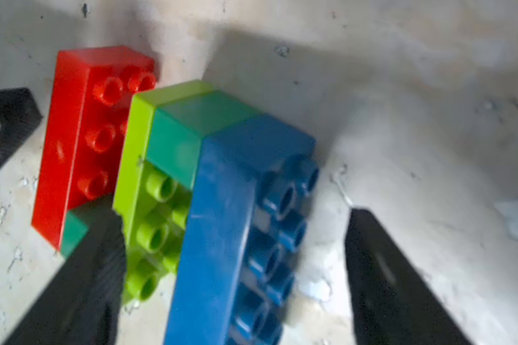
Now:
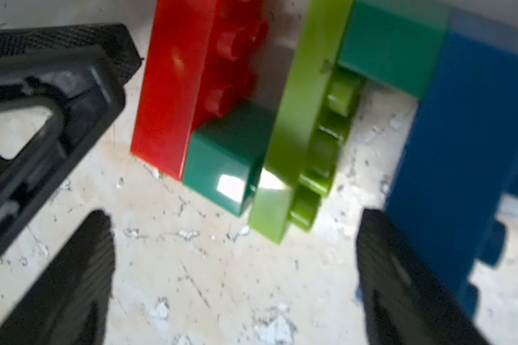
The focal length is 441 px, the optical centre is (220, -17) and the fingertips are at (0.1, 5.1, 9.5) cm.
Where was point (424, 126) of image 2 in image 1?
[194, 213]
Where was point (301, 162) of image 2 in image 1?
[127, 237]
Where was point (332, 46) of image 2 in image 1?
[143, 144]
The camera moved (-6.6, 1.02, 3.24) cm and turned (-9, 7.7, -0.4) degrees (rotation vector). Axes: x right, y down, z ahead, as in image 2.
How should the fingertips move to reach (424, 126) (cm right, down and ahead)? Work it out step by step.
In image 1: (194, 213)
Lens distortion: small
Corrected for the turn = (194, 213) rotated by (9, -7.7, 0.4) degrees = (136, 133)
Parallax in x = 136 - 424 = -288 px
Pixels from centre = 136 - 220 = -84 px
Depth = (focal length * move right - pixels from centre * move ahead) / parallax = (441 * (-6.6) - (-84) * 3.24) / (-288) = (-2910.6 - (-272.16)) / (-288) = -2638.44 / (-288) = 9.2 cm
Right of the camera ≈ 4.2 cm
Down from the camera ≈ 2.8 cm
Offset = (right, down, depth) - fingertips = (4.2, 2.8, 9.2) - (0.1, 5.1, 9.5) = (4.1, -2.3, -0.3) cm
Would the fingertips close on that exact spot? no
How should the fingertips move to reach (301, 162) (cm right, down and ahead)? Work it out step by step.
In image 1: (127, 237)
Lens distortion: small
Corrected for the turn = (127, 237) rotated by (9, -7.7, 0.4) degrees = (71, 158)
Parallax in x = 71 - 301 = -230 px
Pixels from centre = 71 - 220 = -149 px
Depth = (focal length * move right - pixels from centre * move ahead) / parallax = (441 * (-6.6) - (-149) * 3.24) / (-230) = (-2910.6 - (-482.76)) / (-230) = -2427.84 / (-230) = 10.6 cm
Right of the camera ≈ 1.9 cm
Down from the camera ≈ 4.0 cm
Offset = (right, down, depth) - fingertips = (1.9, 4.0, 10.6) - (0.1, 5.1, 9.5) = (1.8, -1.1, 1.1) cm
Would the fingertips close on that exact spot? maybe
